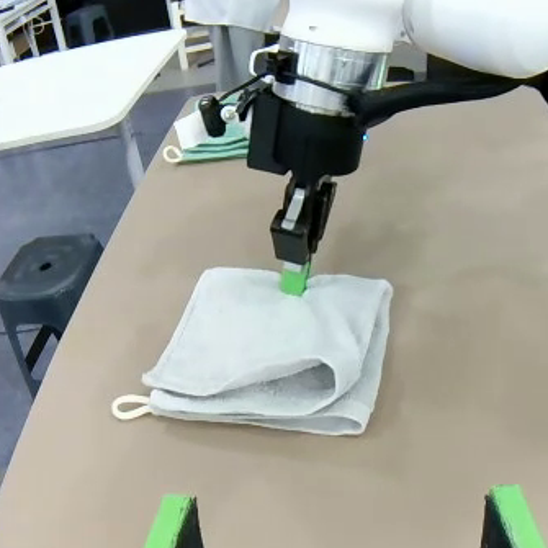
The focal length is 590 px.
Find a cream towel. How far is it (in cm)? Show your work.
Pixel: (269, 349)
Endpoints: (172, 337), (383, 360)
Span in pixels = √((383 − 172)² + (360 − 337)²) = 212 px
Real span ≈ 19.2 cm
Distance from the camera = focal length × real span / span in pixels = 590 × 19.2 / 212 = 53.4 cm
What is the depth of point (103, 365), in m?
0.51
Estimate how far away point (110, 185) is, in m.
2.52
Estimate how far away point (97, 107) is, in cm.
98.9
